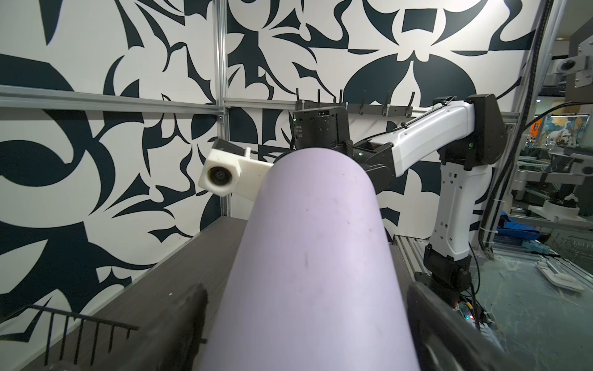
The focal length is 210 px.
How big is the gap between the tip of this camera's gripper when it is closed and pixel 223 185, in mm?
129

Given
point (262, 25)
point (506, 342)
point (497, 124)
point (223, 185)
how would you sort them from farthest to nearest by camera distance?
1. point (262, 25)
2. point (506, 342)
3. point (497, 124)
4. point (223, 185)

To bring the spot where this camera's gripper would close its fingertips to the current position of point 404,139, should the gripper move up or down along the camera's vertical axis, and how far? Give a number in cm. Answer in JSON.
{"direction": "up", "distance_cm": 10.8}

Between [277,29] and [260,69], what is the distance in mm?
144

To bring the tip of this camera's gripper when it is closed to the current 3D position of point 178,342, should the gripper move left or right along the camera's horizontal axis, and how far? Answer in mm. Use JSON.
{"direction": "left", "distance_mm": 47}

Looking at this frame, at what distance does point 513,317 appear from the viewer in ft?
1.674

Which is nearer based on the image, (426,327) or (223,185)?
(426,327)

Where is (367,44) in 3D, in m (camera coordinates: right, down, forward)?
(0.225, -0.436, 0.720)

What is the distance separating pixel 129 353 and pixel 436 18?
0.932 m

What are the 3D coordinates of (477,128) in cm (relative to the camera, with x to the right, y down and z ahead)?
(31.3, -8.4, 36.8)

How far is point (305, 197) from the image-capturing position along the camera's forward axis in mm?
93

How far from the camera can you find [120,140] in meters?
0.511

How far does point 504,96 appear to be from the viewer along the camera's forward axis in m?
0.662

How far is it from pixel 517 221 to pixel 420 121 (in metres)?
0.935

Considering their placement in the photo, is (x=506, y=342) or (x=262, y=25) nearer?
(x=506, y=342)

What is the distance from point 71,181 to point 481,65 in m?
1.129

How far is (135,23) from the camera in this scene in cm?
50.6

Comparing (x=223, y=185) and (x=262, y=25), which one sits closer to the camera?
(x=223, y=185)

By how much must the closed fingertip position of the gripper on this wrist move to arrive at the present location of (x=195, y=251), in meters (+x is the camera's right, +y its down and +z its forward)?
(-0.348, 0.171, 0.573)

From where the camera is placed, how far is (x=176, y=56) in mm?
638

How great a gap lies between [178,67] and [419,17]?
78.7 centimetres

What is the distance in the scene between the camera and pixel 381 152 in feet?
0.988

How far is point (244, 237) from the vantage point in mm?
94

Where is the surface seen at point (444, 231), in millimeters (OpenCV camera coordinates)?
(313, 110, 456)

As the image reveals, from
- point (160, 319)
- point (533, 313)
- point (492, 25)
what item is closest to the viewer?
point (160, 319)

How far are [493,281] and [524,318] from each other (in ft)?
0.410

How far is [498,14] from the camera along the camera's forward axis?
24.51 inches
